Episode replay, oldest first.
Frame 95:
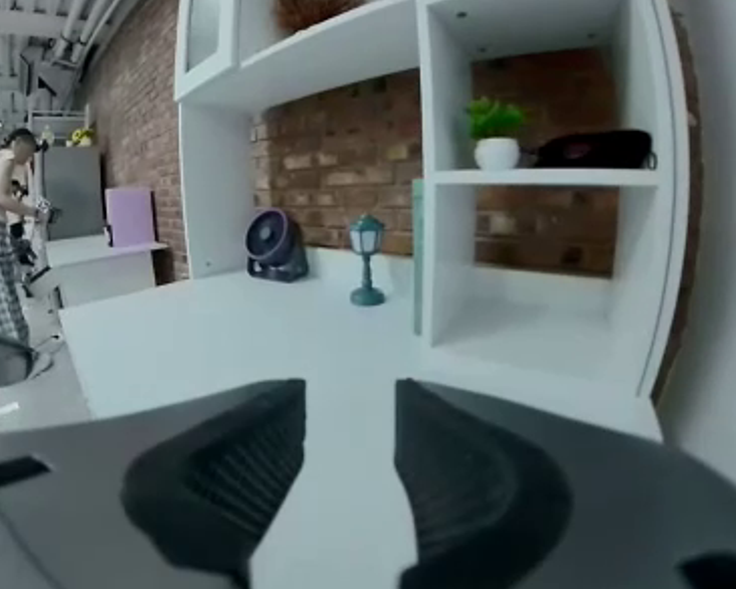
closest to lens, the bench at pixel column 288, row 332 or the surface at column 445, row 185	the surface at column 445, row 185
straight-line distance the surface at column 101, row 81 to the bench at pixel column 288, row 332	324.7 centimetres
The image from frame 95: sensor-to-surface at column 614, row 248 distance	51.4 centimetres
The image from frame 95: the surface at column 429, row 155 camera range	35.1 centimetres
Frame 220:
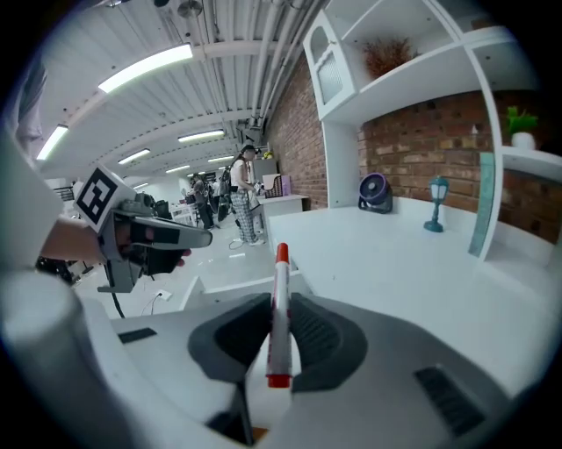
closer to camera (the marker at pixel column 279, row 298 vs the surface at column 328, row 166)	the marker at pixel column 279, row 298
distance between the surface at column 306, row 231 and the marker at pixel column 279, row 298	34.7 centimetres
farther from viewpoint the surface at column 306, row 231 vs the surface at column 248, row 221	the surface at column 248, row 221
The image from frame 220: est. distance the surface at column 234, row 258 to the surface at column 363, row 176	180.8 centimetres
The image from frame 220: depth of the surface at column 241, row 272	150.2 centimetres
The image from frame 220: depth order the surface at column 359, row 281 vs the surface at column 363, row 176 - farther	the surface at column 363, row 176
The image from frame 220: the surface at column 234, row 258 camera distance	182.3 centimetres
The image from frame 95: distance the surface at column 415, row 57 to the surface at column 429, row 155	31.4 centimetres
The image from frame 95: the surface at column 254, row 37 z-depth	47.8 centimetres
